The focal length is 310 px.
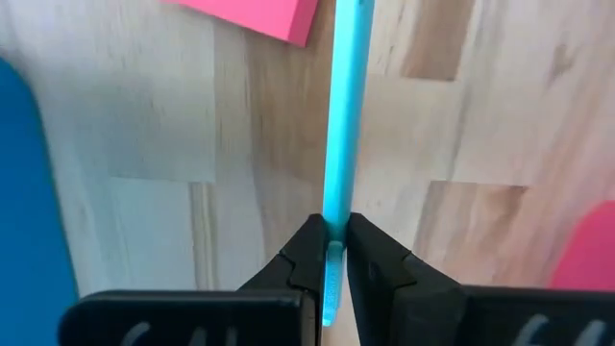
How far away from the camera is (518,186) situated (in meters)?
0.131

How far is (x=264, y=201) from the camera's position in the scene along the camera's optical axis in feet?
0.429

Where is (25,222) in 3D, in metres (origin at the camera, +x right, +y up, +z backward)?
(-0.104, -0.017, -0.113)

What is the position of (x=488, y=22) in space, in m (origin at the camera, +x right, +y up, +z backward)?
(0.062, 0.053, -0.106)

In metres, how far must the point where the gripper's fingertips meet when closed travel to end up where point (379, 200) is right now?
0.031

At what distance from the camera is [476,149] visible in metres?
0.124

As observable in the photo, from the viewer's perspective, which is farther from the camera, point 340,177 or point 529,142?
point 529,142

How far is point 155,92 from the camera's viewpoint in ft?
0.370

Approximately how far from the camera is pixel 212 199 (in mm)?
130

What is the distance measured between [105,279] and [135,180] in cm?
5.6

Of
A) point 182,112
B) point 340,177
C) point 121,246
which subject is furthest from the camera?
point 121,246

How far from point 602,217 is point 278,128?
0.143m

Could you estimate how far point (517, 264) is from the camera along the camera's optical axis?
0.147 meters

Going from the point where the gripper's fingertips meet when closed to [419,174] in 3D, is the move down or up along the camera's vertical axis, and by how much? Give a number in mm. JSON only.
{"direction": "up", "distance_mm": 20}

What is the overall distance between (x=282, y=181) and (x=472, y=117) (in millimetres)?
78

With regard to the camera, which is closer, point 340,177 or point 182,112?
point 340,177

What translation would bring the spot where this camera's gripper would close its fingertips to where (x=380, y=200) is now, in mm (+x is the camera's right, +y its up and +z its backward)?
(20, 9, -22)

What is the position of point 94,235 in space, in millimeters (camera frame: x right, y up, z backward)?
(-94, -26, -135)

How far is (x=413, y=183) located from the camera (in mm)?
129

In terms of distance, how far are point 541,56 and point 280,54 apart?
94mm

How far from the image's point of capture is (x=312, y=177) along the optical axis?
12.7cm

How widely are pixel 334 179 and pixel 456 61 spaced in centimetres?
6.5

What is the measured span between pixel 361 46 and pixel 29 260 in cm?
14.1

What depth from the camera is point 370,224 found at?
9.6cm

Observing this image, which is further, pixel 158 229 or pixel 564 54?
pixel 158 229

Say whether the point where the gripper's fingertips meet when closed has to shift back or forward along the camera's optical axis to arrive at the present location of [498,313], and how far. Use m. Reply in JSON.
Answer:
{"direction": "back", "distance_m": 0.073}

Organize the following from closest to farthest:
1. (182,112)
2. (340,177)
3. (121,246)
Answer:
(340,177) < (182,112) < (121,246)
